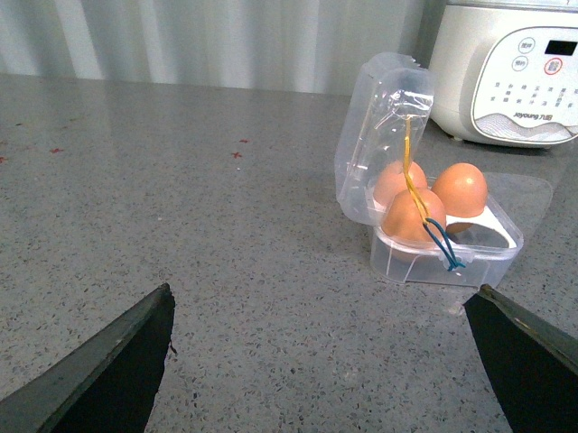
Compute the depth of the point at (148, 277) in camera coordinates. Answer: 24.9 centimeters
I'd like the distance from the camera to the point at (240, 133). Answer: 50.6 centimeters
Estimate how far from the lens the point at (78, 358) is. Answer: 7.0 centimeters
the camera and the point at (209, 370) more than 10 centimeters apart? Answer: Yes
